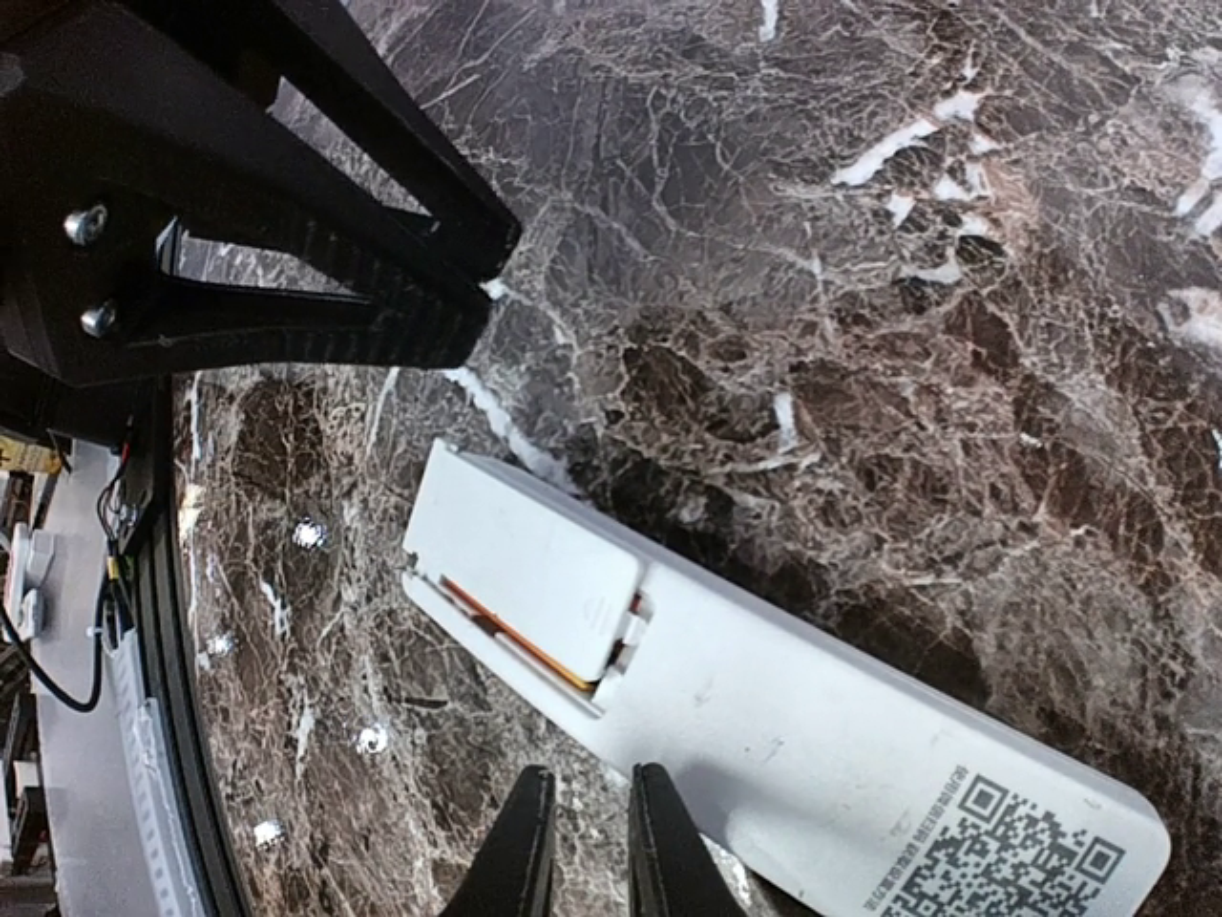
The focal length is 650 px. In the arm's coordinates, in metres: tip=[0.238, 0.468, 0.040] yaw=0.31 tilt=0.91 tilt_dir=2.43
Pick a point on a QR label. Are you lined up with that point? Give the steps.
QR label: pixel (1003, 860)
Spot straight below the gripper: (595, 792)
Gap right in the image: about 0.060 m
Gap up in the image: about -0.009 m
Image right, in the arm's axes = (cos(yaw), sin(yaw)) = (cos(0.31), sin(0.31)) = (0.952, 0.305)
Image up, in the arm's axes = (-sin(yaw), cos(yaw)) = (-0.305, 0.952)
Move = gap right * image right + gap up * image up = 0.060 * (0.952, 0.305) + (-0.009) * (-0.305, 0.952) = (0.060, 0.010) m
New position = tip + move = (0.238, 0.468) + (0.060, 0.010) = (0.298, 0.478) m
Length of the move = sqrt(0.060^2 + 0.010^2) = 0.061 m
Lined up (within 0.02 m)? 0.061 >= 0.02, so no
